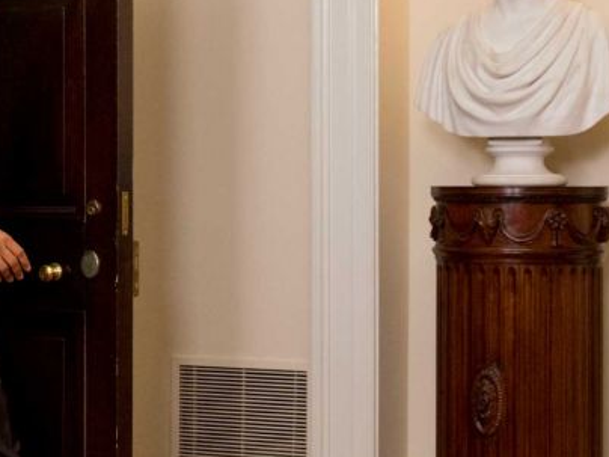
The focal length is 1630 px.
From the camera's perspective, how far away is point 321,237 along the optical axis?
4.97 m

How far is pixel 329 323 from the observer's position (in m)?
4.97

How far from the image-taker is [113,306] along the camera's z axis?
3.96 m

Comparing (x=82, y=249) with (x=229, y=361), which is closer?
(x=82, y=249)

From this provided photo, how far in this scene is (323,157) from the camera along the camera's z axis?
497cm

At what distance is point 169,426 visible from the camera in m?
5.23

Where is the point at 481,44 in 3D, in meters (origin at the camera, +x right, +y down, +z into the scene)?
(0.50, -0.52, 4.63)

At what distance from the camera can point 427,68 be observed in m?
4.78

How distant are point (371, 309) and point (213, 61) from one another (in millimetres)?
941

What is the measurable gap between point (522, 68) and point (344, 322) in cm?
95

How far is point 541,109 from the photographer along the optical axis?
14.9 feet

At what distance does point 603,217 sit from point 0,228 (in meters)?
1.66

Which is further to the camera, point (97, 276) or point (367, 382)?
point (367, 382)

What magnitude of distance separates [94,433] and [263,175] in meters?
1.33

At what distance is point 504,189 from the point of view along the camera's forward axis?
14.8 feet

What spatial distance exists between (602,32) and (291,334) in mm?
1323

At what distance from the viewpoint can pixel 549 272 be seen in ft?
14.8

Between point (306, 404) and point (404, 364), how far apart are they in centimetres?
40

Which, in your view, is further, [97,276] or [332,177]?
[332,177]

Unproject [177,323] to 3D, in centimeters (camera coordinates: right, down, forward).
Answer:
(-41, 30, 523)

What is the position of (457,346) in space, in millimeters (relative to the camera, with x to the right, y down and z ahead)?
(425, 328, 4614)
